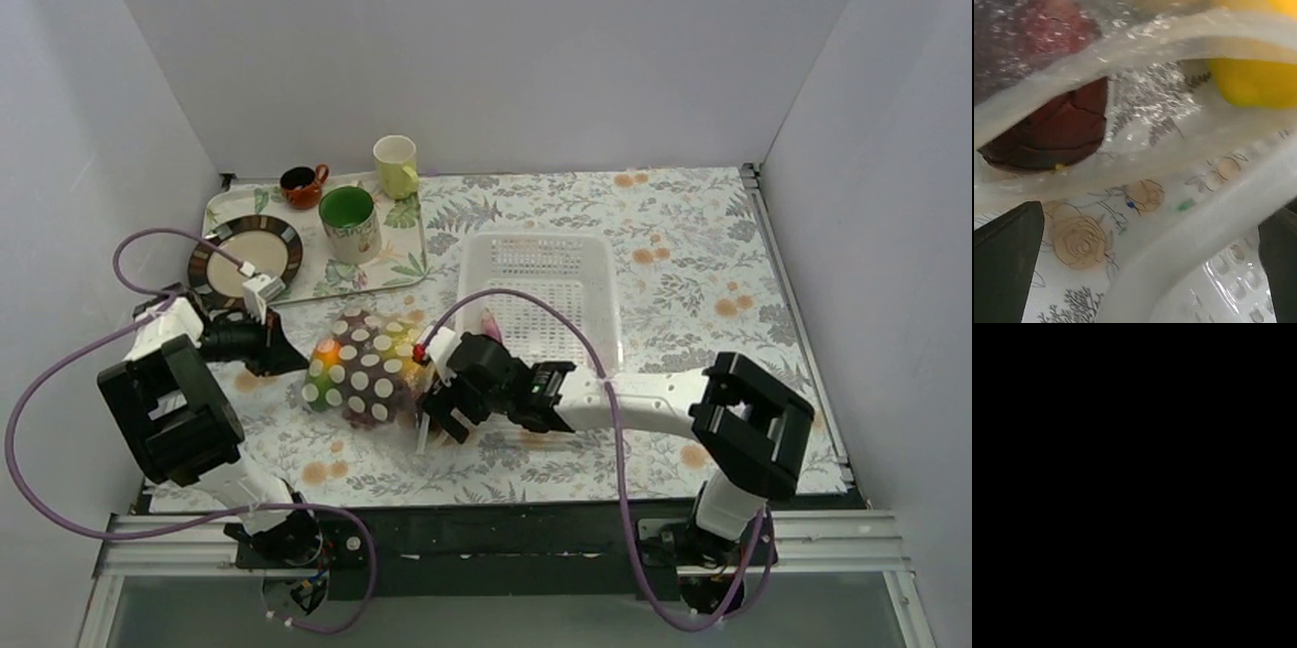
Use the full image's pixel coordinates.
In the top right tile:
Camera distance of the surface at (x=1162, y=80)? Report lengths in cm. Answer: 20.0
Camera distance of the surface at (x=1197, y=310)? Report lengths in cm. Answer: 20.8
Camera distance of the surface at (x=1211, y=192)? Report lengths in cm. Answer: 20.6
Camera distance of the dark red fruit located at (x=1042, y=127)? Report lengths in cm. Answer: 14.6
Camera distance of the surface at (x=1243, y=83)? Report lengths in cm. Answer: 17.5
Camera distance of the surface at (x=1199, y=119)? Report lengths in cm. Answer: 20.3
